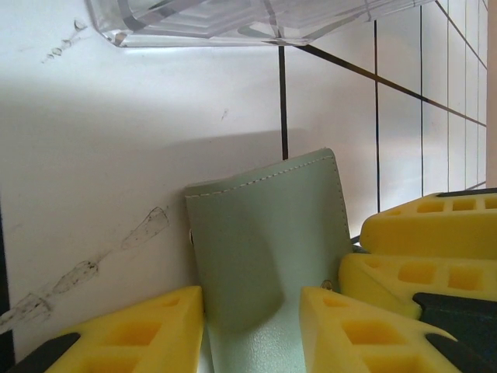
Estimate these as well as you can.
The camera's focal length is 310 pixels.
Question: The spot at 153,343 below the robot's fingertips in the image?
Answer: Yes.

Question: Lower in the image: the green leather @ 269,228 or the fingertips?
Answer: The fingertips.

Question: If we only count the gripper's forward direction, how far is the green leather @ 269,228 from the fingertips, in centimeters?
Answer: About 1.2 centimeters.

